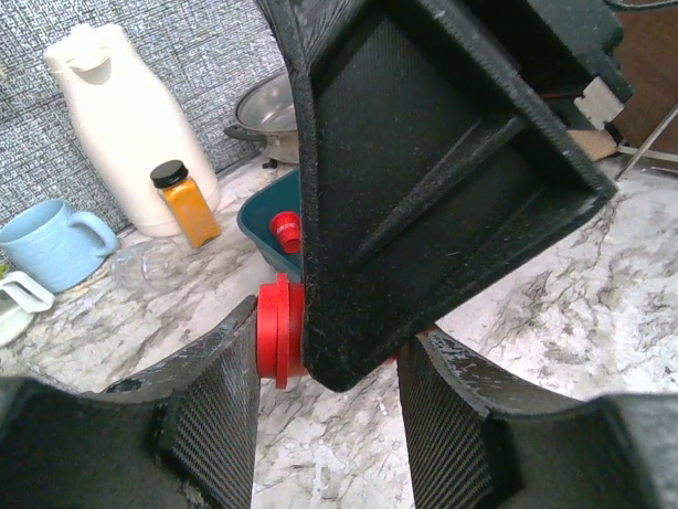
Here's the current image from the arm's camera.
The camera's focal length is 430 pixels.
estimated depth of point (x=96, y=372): 43.9 centimetres
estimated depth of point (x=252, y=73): 72.8 centimetres
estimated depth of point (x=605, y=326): 35.0 centimetres
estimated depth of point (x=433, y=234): 9.8 centimetres
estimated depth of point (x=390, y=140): 9.1 centimetres
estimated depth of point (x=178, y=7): 61.5 centimetres
